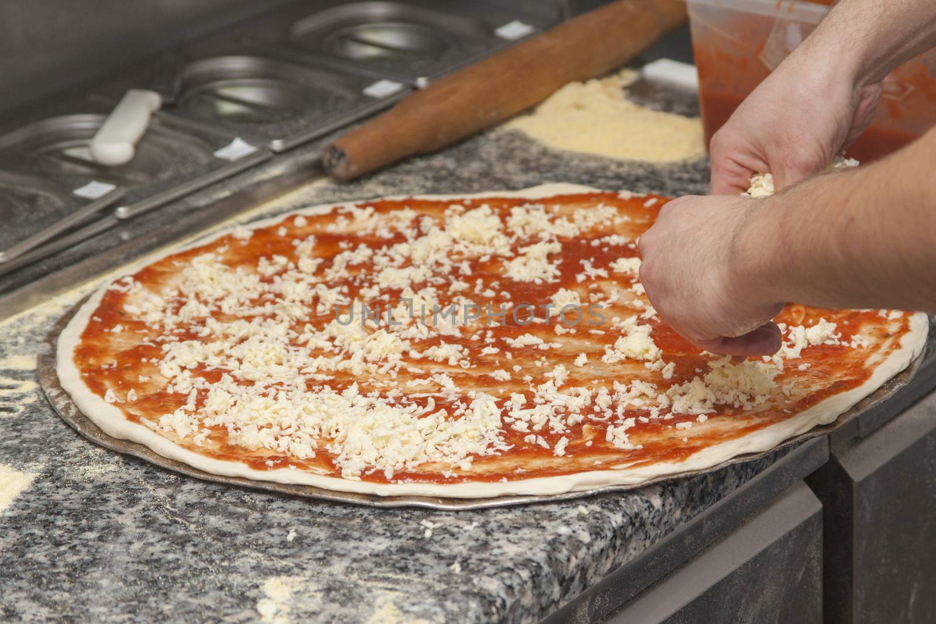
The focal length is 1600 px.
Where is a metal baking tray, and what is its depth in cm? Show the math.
Position in the image: (397, 500)
Edge pixels: (50, 402), (908, 383)
Apparent size = √((908 − 50)² + (402 − 383)²) = 858 px
Actual size ≈ 53.2 cm
Distance = focal length × actual size / apparent size = 1600 × 53.2 / 858 = 99.2 cm
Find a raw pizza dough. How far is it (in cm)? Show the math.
Position in the image: (444, 368)
Edge pixels: (57, 348), (909, 361)
Apparent size = √((909 − 57)² + (361 − 348)²) = 852 px
Actual size ≈ 55.8 cm
Distance = focal length × actual size / apparent size = 1600 × 55.8 / 852 = 104.8 cm
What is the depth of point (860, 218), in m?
0.78
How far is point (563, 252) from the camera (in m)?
1.19
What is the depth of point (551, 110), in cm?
146.5
